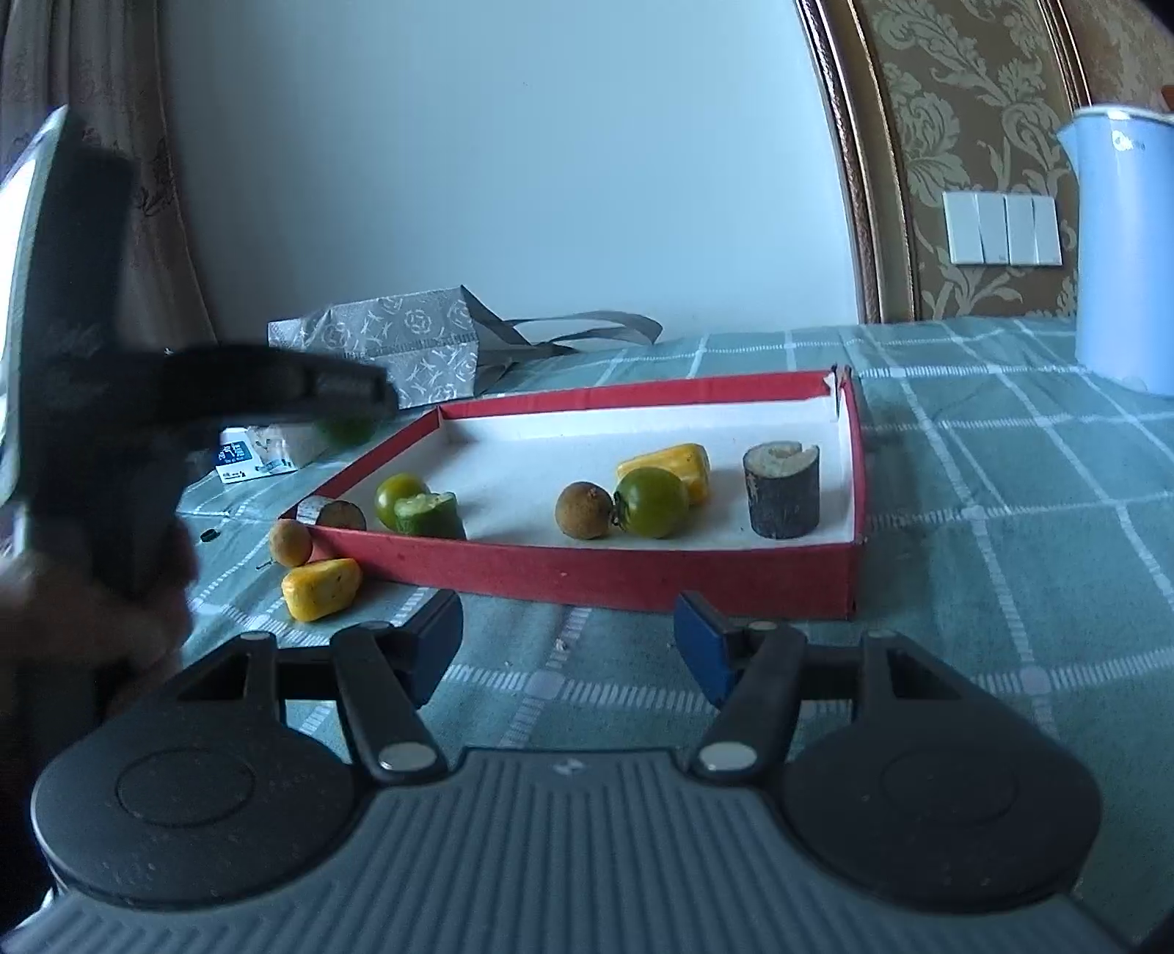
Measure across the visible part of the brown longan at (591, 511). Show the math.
Real size ≈ 2.8 cm
Opposite edges: (555, 508), (612, 513)
Size in the image = √((612 − 555)² + (513 − 508)²) = 57 px
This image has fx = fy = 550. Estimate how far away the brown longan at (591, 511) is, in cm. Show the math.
Distance from the camera = focal length × real size ÷ size in the image = 550 × 2.8 ÷ 57 = 27.0 cm
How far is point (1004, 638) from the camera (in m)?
0.140
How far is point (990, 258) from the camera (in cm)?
47.5
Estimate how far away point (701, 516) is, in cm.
26.5
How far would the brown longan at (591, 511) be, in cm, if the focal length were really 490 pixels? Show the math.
Distance from the camera = focal length × real size ÷ size in the image = 490 × 2.8 ÷ 57 = 24.1 cm
